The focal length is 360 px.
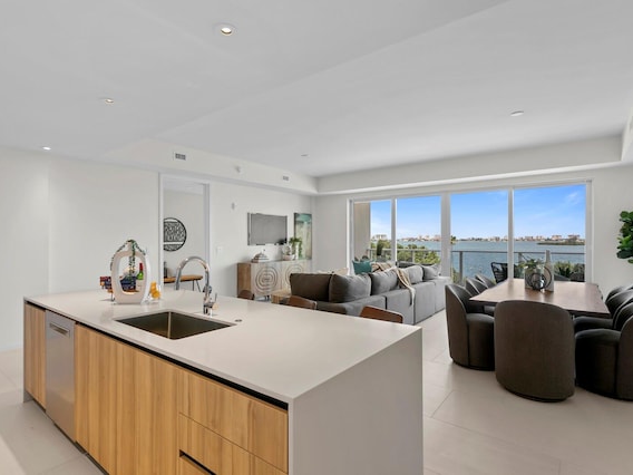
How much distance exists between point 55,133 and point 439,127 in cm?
428

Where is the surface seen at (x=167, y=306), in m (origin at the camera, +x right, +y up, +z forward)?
(-1.02, -0.47, 2.45)

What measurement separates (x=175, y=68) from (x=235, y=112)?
176 centimetres

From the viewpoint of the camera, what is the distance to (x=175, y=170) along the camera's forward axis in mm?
5467

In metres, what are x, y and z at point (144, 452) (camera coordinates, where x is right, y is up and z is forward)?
(-0.76, -0.95, 1.58)

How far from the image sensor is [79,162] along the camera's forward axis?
4758mm

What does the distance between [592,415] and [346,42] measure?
9.94 ft

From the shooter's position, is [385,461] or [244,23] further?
[244,23]

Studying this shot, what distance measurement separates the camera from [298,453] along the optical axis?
1026mm

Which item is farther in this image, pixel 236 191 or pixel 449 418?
pixel 236 191

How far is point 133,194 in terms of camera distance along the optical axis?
5279 mm

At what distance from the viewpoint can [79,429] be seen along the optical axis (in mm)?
2074

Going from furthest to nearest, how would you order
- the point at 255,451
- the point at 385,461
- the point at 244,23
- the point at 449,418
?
the point at 449,418
the point at 244,23
the point at 385,461
the point at 255,451

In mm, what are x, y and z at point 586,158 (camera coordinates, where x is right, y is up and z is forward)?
(3871, 1127, 5088)

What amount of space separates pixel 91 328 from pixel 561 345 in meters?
3.23

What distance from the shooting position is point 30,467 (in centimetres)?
204

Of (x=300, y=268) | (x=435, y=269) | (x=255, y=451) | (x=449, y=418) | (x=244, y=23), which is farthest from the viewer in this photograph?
(x=300, y=268)

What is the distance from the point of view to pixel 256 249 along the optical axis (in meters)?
7.47

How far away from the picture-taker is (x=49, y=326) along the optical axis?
2.41 meters

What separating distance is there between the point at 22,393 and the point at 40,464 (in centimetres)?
121

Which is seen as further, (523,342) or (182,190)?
(182,190)

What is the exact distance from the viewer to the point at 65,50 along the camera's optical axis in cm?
207

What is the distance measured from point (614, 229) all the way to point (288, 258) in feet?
18.8
